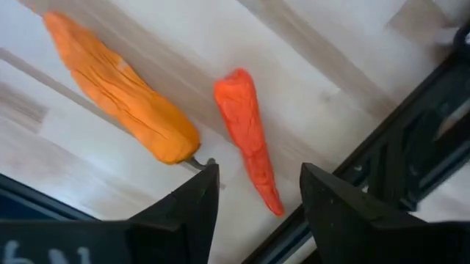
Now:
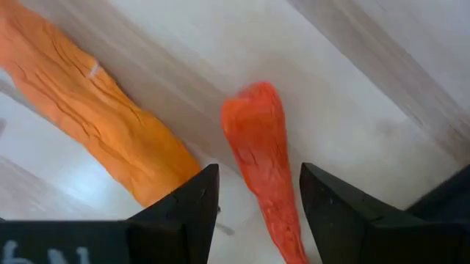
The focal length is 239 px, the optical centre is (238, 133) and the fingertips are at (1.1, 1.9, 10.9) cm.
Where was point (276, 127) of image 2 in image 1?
[251, 99]
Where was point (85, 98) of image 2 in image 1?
[118, 84]
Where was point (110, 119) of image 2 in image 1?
[135, 98]
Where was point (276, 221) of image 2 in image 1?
[255, 169]
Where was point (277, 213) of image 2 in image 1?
[255, 162]
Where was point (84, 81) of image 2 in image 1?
[116, 72]
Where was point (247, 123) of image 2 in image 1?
[232, 97]
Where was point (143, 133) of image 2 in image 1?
[159, 108]
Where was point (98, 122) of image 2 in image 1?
[127, 101]
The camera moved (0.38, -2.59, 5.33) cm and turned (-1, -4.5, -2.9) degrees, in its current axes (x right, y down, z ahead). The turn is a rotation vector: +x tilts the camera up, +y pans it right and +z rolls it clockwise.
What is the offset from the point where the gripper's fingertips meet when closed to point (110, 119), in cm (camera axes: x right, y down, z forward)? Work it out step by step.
In image 1: (135, 98)
Lens distortion: small
Without the rotation = (135, 98) rotated by (1, 4.5, 2.9) degrees = (158, 90)
Shift in x = 158 - 110 = 48 px
Pixels from centre = 158 - 238 = -80 px
Depth = (focal length * move right - pixels from centre * move ahead) / shift = (239 * 0.38 - (-80) * 5.33) / 48 = (90.82 - (-426.4)) / 48 = 517.22 / 48 = 10.8 cm
Right of the camera = (x - centre x) * depth / focal length = (110 - 238) * 10.8 / 239 = -5.8 cm
Down from the camera = (y - centre y) * depth / focal length = (119 - 133) * 10.8 / 239 = -0.6 cm
From the fingertips = (right, down, depth) - fingertips = (-5.8, -0.6, 10.8) - (1.1, 1.9, 10.9) = (-6.9, -2.5, -0.1) cm
Would the fingertips close on that exact spot? no
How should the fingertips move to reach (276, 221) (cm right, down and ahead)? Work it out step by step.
In image 1: (255, 169)
Lens distortion: small
Without the rotation = (255, 169) rotated by (1, 4.5, 2.9) degrees = (272, 166)
Shift in y = 166 - 221 = -55 px
Pixels from centre = 166 - 133 = 33 px
Depth = (focal length * move down - pixels from centre * move ahead) / shift = (239 * (-2.59) - 33 * 5.33) / (-55) = (-619.01 - 175.89) / (-55) = -794.9 / (-55) = 14.5 cm
Right of the camera = (x - centre x) * depth / focal length = (276 - 238) * 14.5 / 239 = 2.3 cm
Down from the camera = (y - centre y) * depth / focal length = (221 - 133) * 14.5 / 239 = 5.3 cm
From the fingertips = (right, down, depth) - fingertips = (2.3, 5.3, 14.5) - (1.1, 1.9, 10.9) = (1.2, 3.4, 3.6) cm
Would the fingertips close on that exact spot? no
